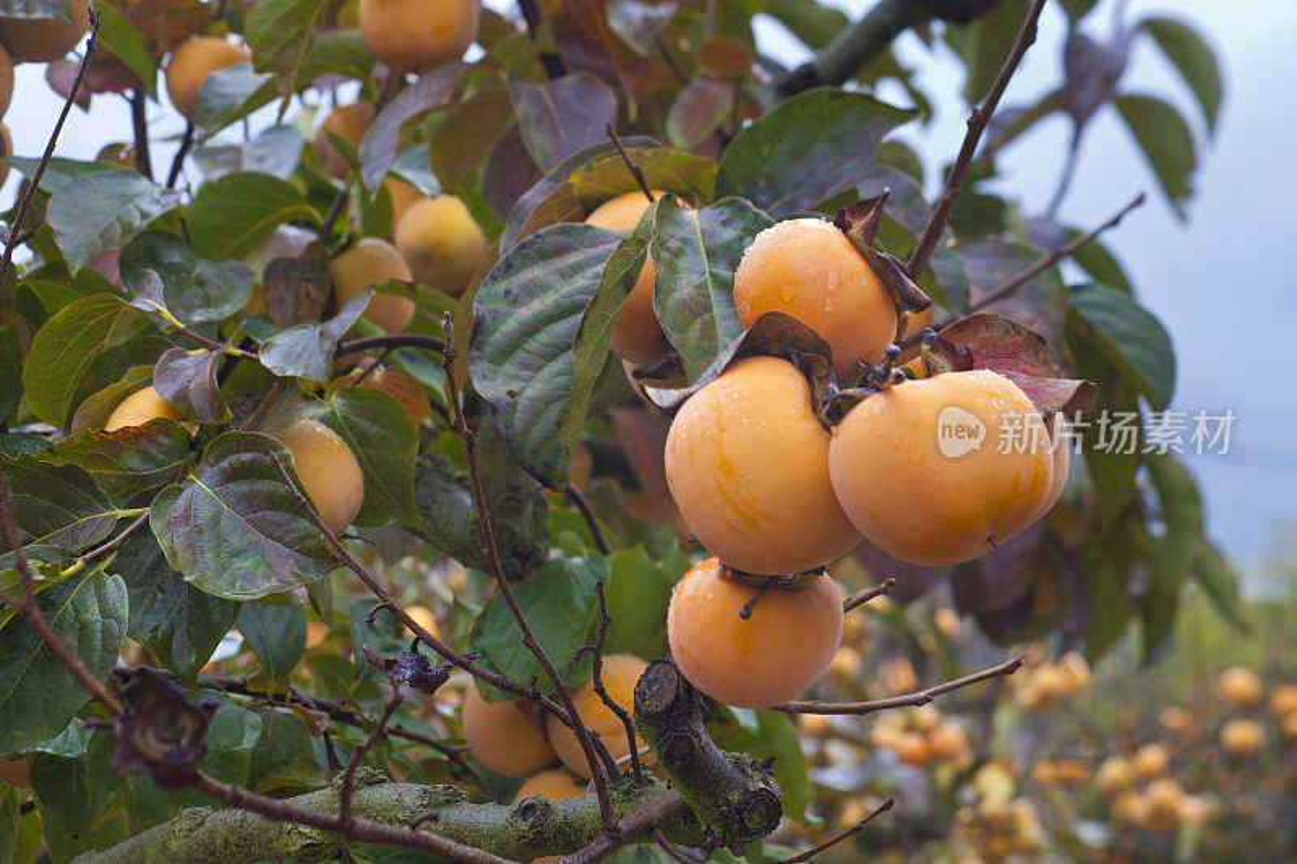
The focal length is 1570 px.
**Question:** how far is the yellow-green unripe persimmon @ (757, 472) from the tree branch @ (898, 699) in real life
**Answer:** 151 mm.

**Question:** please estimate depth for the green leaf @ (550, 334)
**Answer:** 600 mm.

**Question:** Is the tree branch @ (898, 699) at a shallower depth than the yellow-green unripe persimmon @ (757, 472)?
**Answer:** No.

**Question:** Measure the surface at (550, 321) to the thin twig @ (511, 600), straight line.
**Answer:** 108 mm.

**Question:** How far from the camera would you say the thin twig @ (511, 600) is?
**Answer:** 599 mm.

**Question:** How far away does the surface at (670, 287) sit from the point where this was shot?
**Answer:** 574 mm.

